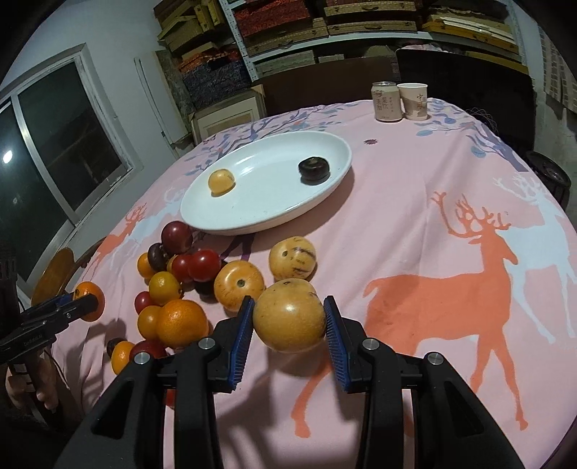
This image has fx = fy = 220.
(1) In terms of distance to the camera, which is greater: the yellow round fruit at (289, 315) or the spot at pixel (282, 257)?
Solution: Looks like the spot at pixel (282, 257).
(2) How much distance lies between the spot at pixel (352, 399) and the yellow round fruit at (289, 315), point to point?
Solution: Looks like 78 millimeters.
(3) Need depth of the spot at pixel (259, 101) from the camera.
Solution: It's about 1216 millimeters away.
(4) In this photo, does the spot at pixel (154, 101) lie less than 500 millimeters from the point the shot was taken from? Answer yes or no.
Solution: no
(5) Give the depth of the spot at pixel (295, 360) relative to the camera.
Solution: Approximately 141 millimeters.
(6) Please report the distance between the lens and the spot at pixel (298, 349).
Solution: Somewhere near 103 millimeters.
